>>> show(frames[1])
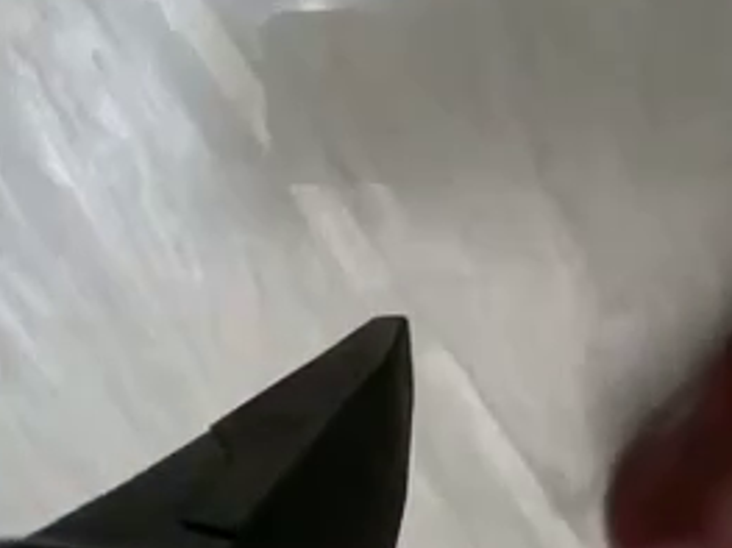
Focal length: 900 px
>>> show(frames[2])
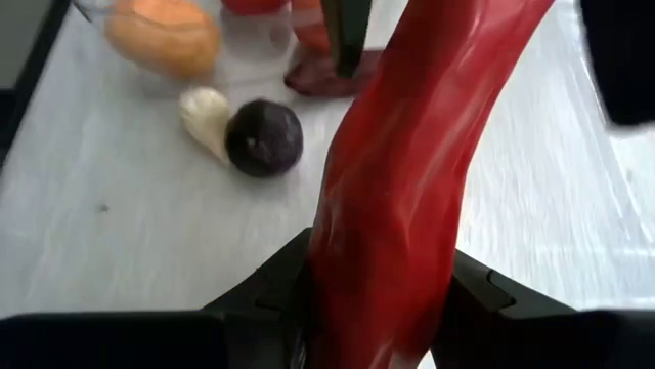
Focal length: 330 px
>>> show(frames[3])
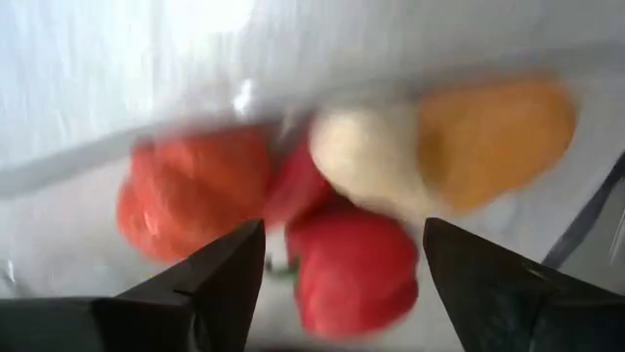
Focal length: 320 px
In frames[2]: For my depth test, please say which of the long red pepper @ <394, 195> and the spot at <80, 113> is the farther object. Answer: the spot at <80, 113>
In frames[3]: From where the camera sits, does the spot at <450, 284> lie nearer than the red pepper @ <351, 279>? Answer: yes
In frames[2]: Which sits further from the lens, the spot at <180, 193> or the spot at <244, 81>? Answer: the spot at <244, 81>
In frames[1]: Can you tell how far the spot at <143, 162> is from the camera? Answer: ~18.7 centimeters
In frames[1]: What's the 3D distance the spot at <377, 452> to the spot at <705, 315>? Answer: ~11.6 centimeters
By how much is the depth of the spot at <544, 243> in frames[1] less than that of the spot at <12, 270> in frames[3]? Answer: 8.6 centimeters
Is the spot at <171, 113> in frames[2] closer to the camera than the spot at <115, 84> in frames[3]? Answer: no
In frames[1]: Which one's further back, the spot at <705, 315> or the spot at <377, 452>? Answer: the spot at <705, 315>
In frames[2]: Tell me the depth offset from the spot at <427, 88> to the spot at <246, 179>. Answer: ~23.1 centimeters
